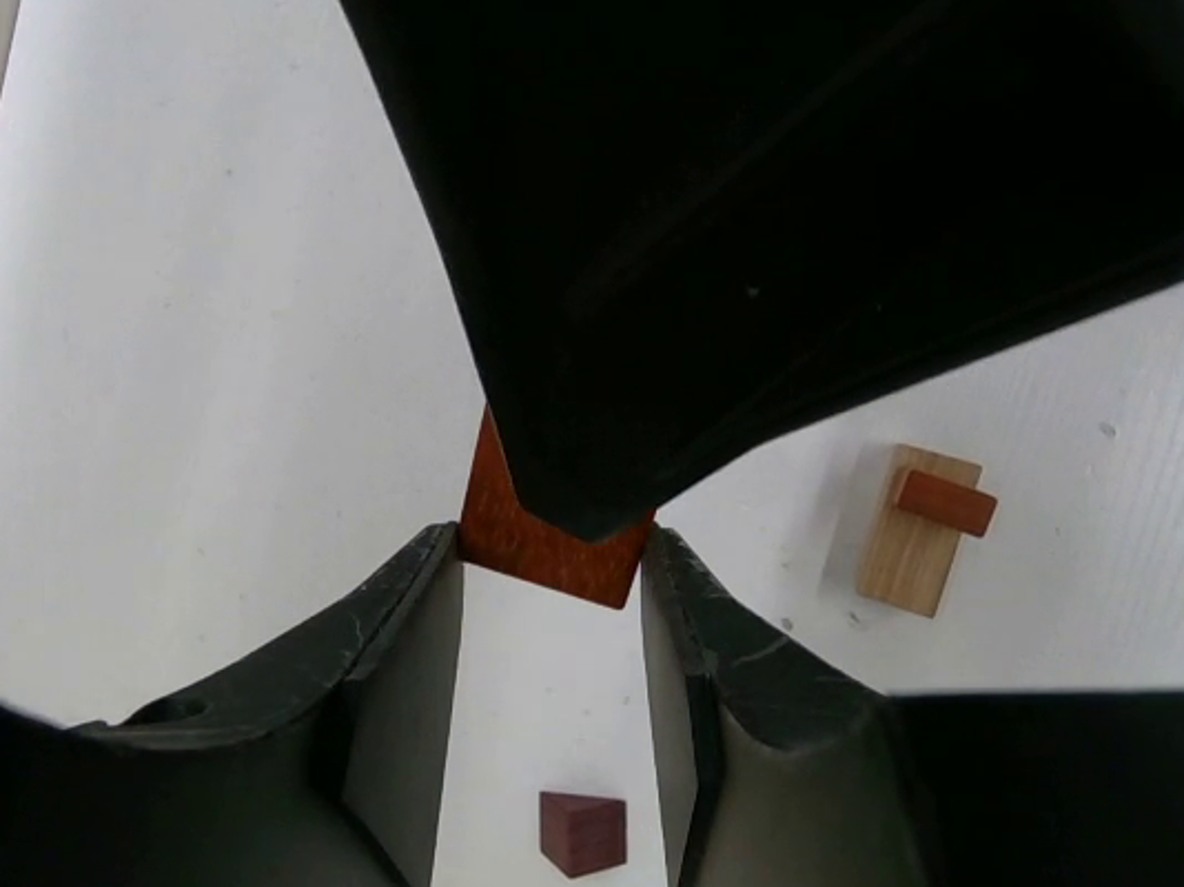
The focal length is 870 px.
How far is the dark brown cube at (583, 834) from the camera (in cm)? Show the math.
Actual size ≈ 3.8 cm
Endpoints: (542, 834), (626, 834)
Size in pixels = 626 − 542 = 84 px
Depth = focal length × actual size ÷ size in pixels = 870 × 3.8 ÷ 84 = 39.4 cm
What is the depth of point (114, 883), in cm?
4.7
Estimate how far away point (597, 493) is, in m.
0.101
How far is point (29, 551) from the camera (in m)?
0.477
